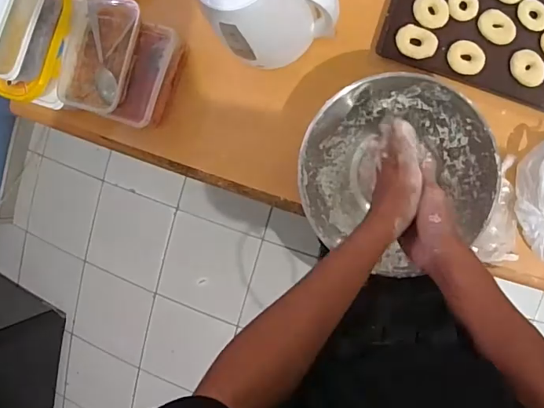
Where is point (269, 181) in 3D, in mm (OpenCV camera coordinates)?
(-3, -34, 751)

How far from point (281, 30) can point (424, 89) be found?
22.6cm

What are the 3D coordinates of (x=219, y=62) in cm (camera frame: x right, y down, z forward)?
(-8.8, -22.6, 75.5)

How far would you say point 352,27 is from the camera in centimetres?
70.6

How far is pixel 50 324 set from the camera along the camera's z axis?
162.4 cm

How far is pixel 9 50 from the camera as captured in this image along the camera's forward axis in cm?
56.7

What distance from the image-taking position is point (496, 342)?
42.4 cm

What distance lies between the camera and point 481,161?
2.008 feet

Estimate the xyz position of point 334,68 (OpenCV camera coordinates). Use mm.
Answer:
(93, -206, 713)

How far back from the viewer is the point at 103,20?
675 mm

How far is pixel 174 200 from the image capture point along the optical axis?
153.8 centimetres

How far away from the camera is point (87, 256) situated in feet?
5.385

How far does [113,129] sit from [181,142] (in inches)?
5.29

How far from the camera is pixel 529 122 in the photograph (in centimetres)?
65.0
